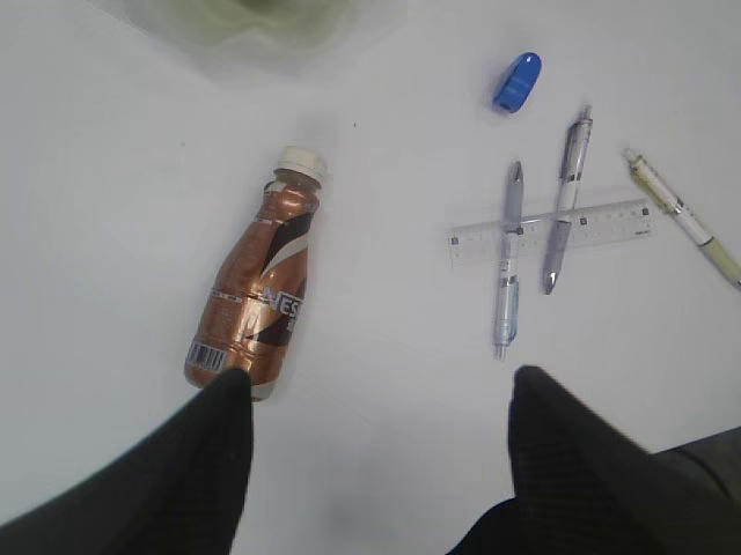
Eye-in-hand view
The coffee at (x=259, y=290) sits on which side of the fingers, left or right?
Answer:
left
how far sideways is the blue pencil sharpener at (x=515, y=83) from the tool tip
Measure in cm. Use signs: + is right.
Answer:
+9.8
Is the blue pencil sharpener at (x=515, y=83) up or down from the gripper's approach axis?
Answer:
up
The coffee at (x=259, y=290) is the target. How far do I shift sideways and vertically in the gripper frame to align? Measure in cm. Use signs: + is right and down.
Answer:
-7.1, +6.9
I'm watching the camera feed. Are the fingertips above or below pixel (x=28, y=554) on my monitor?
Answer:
above
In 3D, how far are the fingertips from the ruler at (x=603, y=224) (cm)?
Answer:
35.9
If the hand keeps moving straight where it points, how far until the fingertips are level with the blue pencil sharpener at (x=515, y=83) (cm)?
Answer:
32.5
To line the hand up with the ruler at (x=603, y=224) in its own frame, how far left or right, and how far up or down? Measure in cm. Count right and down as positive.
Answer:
+17.0, +5.7
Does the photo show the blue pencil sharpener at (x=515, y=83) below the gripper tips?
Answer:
no
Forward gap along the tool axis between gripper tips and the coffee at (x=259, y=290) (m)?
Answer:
0.213
